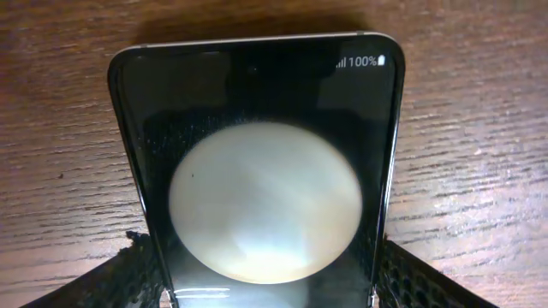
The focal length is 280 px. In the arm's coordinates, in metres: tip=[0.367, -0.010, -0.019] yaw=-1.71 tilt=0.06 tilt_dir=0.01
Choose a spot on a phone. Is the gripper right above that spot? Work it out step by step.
Phone: at (256, 171)
Spot straight below the gripper: (271, 252)
Gap right in the picture ~ -0.005 m
Gap up in the picture ~ 0.035 m
Picture right, in the arm's axes = (cos(yaw), sin(yaw)) = (cos(-1.71), sin(-1.71)) = (-0.139, -0.990)
Picture up, in the arm's axes = (-sin(yaw), cos(yaw)) = (0.990, -0.139)
Move = gap right * picture right + gap up * picture up = -0.005 * (-0.139, -0.990) + 0.035 * (0.990, -0.139) = (0.035, 0.000) m
Target = tip + move = (0.367, -0.010) + (0.035, 0.000) = (0.402, -0.010) m
Distance to move = sqrt(0.035**2 + 0.000**2) = 0.035 m
Lined up (within 0.02 m)? 0.035 >= 0.02, so no
